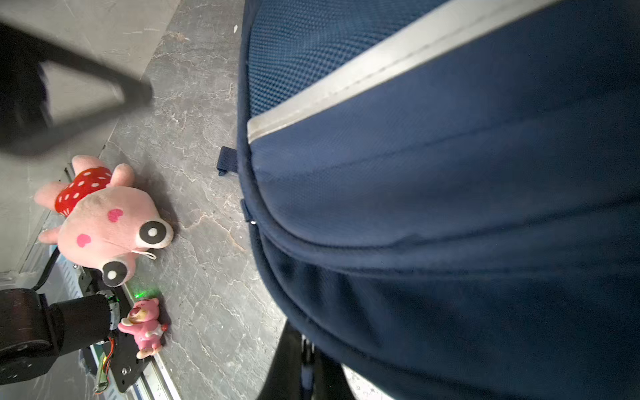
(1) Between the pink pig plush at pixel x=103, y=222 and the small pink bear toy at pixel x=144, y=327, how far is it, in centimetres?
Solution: Approximately 13.1 cm
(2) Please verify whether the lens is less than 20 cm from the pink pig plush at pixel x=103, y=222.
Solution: No
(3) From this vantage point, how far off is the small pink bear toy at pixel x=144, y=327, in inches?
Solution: Approximately 11.0 in
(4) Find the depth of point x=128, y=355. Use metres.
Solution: Approximately 0.308 m
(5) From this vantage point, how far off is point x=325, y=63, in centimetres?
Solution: Approximately 7.9 cm
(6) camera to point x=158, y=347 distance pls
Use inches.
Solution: Approximately 11.5 in
